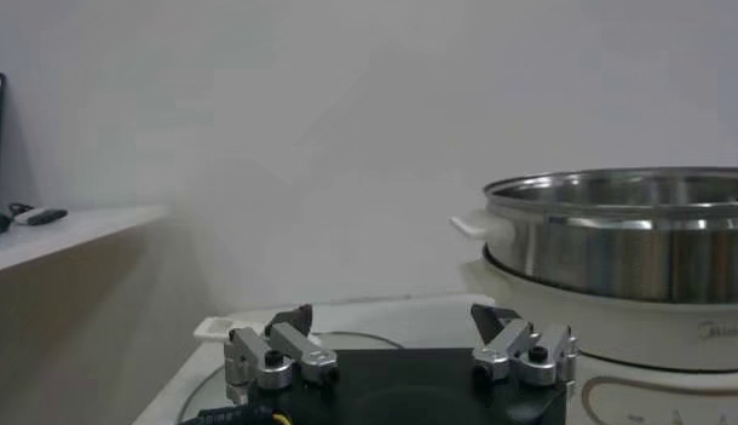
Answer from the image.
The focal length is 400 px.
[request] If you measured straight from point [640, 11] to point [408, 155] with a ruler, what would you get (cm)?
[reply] About 43.1 cm
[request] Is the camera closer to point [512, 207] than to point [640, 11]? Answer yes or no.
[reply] Yes
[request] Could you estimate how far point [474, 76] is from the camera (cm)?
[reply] About 66.0 cm
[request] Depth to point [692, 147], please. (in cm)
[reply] About 67.4 cm
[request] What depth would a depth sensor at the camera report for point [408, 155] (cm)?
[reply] About 68.7 cm
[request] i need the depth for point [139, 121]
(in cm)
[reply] About 68.4 cm
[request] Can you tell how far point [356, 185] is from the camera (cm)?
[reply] About 69.8 cm
